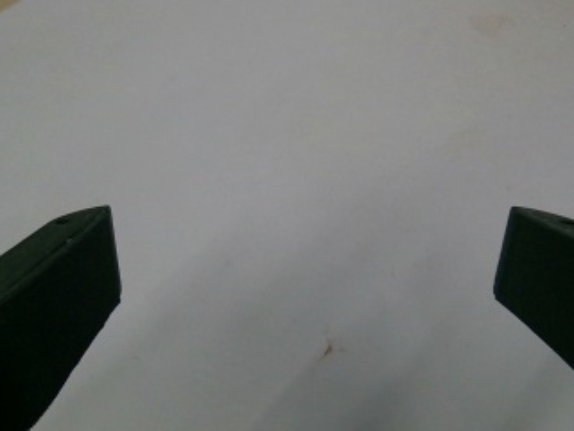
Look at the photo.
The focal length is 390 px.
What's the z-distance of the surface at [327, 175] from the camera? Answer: From where the picture was taken, the surface at [327, 175] is about 18.3 centimetres away.
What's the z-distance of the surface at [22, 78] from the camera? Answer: From where the picture was taken, the surface at [22, 78] is about 26.7 centimetres away.
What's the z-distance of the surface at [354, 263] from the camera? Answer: From where the picture was taken, the surface at [354, 263] is about 15.9 centimetres away.
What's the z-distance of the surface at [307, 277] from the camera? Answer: From where the picture was taken, the surface at [307, 277] is about 15.9 centimetres away.
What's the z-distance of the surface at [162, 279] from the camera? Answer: From where the picture was taken, the surface at [162, 279] is about 16.8 centimetres away.
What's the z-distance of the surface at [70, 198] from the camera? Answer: From where the picture was taken, the surface at [70, 198] is about 20.0 centimetres away.
